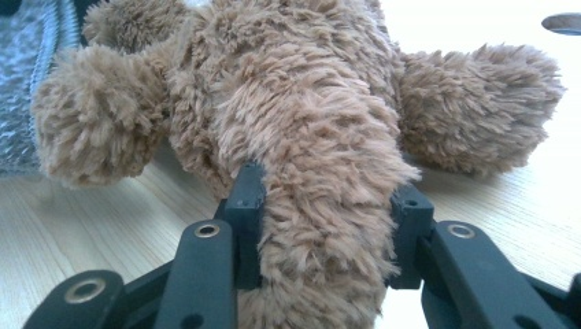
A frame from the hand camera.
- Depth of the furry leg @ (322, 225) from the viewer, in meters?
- ~0.07 meters
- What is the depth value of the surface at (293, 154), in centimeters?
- ~8 centimeters
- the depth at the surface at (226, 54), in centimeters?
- ~10 centimeters
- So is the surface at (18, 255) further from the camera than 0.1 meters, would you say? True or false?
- True
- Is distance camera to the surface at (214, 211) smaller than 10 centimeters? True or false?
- False
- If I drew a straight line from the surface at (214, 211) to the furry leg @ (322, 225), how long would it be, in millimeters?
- ~141 millimeters
